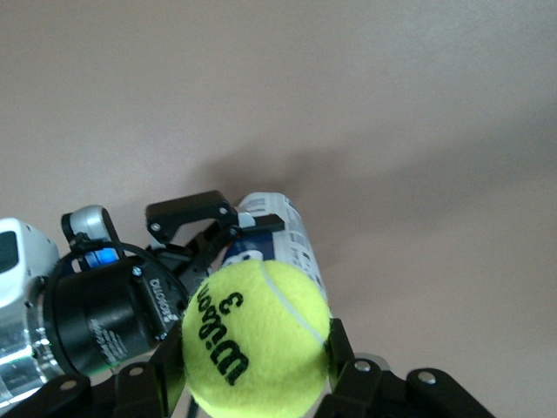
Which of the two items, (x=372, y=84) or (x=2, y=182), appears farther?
(x=2, y=182)

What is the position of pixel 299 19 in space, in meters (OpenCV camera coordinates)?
(0.020, -0.193, 0.338)

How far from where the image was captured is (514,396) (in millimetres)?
431

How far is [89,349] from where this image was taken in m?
0.195

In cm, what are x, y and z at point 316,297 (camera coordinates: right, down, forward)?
(1.5, 3.7, 14.1)

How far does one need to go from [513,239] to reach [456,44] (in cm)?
21.8

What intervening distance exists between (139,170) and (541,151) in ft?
1.467

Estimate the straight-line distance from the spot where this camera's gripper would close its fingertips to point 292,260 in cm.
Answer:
6.5

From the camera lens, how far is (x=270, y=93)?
14.34 inches

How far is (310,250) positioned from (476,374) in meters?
0.343

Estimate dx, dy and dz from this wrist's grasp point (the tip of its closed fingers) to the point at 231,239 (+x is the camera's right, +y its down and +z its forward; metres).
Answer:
(-0.024, -0.039, 0.077)

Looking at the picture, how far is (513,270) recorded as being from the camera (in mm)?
381

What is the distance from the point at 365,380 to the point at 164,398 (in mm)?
68

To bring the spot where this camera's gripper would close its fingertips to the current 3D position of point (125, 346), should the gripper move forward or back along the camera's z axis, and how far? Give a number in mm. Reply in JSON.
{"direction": "forward", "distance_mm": 40}

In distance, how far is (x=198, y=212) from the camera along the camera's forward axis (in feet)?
0.747

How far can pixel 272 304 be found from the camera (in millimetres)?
128

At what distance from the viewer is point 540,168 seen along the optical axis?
34.5 centimetres

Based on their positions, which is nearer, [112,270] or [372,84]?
[112,270]

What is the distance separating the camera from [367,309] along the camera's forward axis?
0.426 meters

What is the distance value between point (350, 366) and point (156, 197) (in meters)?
0.365

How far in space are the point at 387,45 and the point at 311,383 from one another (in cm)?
32.3

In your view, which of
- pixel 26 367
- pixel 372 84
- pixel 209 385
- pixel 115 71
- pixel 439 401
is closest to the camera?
pixel 439 401

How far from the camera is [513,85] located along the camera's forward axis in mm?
327

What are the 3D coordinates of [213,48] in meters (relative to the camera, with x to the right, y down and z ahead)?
(-0.072, -0.173, 0.359)

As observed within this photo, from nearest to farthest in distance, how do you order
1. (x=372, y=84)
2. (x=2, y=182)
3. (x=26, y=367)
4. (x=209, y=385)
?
(x=209, y=385) < (x=26, y=367) < (x=372, y=84) < (x=2, y=182)

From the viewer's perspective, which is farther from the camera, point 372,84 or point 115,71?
point 115,71

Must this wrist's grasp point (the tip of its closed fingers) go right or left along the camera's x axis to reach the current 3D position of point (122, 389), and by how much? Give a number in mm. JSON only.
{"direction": "left", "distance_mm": 38}
